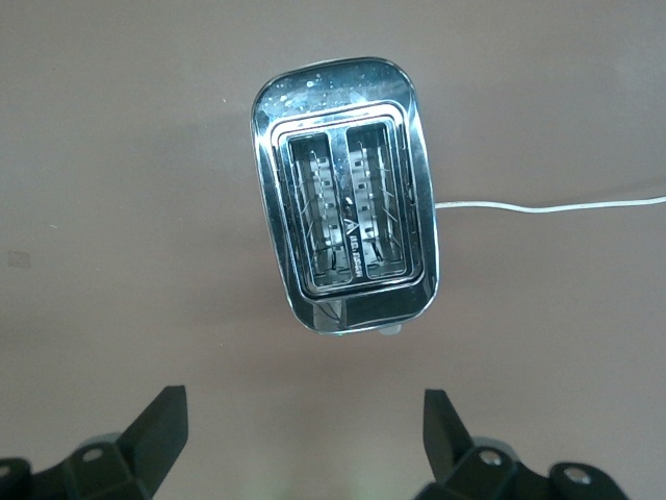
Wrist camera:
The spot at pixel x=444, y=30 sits 50.5 cm from the camera.
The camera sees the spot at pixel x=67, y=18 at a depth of 49.4 cm.
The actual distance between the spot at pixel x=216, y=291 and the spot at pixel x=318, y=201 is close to 27.4 cm.
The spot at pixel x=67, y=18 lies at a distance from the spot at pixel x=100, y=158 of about 17.1 cm.
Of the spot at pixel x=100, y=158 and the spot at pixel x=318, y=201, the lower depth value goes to the spot at pixel x=318, y=201.
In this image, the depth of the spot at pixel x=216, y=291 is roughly 57.7 cm.
